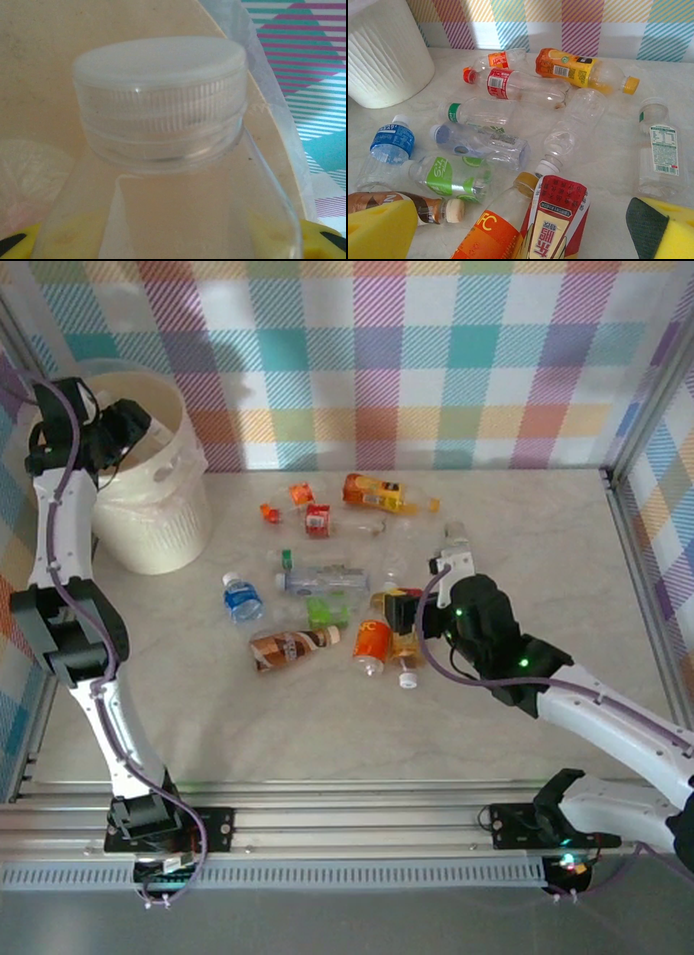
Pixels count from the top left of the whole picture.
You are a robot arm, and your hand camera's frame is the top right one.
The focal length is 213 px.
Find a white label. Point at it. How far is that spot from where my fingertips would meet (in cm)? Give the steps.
Where the fingertips would meet: pixel (521, 210), depth ≈ 9.3 cm
White label: pixel (657, 151), depth ≈ 26.6 cm
Ahead = object depth - fingertip depth = 26.6 - 9.3 = 17.3 cm
Right of the fingertips ≈ 17.4 cm
Down from the fingertips ≈ -0.8 cm
Straight-line distance = √(ahead² + right² + down²) = √(17.3² + 17.4² + (-0.8)²) = 24.5 cm
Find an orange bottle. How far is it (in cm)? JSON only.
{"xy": [488, 237], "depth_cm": 23.3}
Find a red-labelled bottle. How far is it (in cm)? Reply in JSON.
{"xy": [502, 83], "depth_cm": 41.5}
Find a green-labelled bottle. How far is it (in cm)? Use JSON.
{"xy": [451, 175], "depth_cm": 29.4}
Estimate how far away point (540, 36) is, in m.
0.53
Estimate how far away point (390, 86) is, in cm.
47.1
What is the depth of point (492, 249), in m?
0.23
